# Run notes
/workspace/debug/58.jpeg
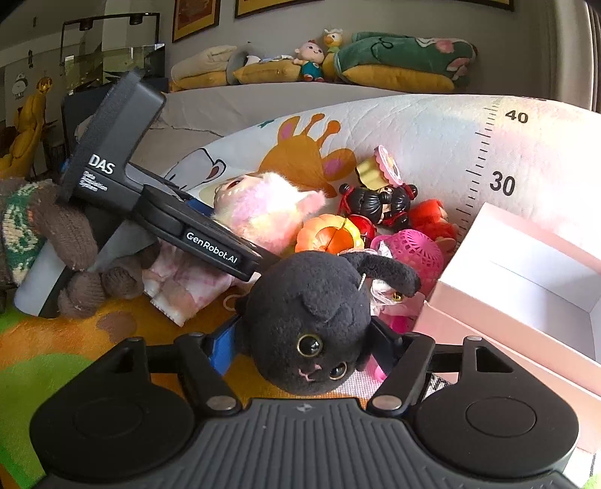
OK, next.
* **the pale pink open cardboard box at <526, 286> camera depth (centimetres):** 17.9
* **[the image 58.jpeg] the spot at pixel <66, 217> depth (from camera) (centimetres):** 12.1
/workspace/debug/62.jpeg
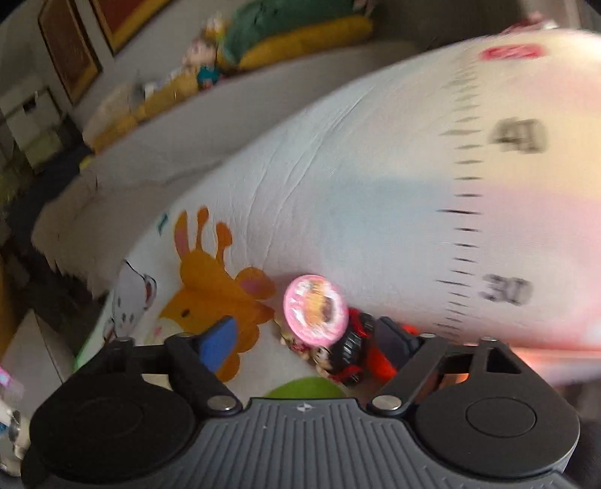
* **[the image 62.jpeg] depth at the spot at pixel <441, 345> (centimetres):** 8.5
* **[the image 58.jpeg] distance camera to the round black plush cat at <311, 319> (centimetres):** 11.1
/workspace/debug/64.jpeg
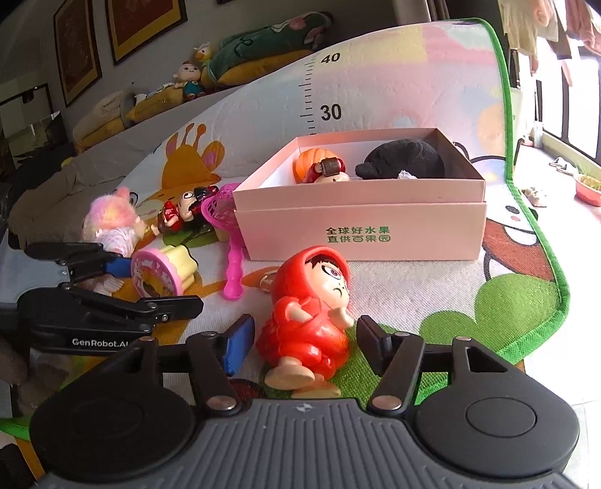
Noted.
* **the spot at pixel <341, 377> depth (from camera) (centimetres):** 14.5
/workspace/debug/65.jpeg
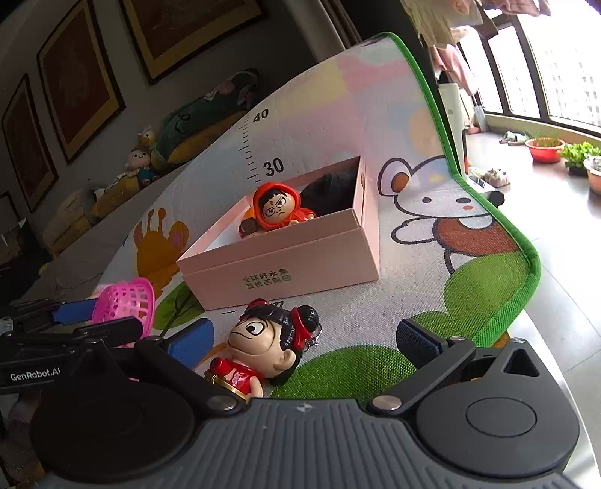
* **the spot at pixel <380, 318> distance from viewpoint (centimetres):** 19.5
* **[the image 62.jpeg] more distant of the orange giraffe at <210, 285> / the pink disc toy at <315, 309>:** orange giraffe
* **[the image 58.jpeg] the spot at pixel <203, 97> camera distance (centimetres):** 143.8
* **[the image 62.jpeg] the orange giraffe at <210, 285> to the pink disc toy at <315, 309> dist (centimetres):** 16.8
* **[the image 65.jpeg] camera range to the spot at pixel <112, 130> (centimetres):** 122.0
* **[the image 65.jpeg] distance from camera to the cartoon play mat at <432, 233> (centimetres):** 25.9
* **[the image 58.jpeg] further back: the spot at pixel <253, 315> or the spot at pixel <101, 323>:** spot at pixel <101, 323>
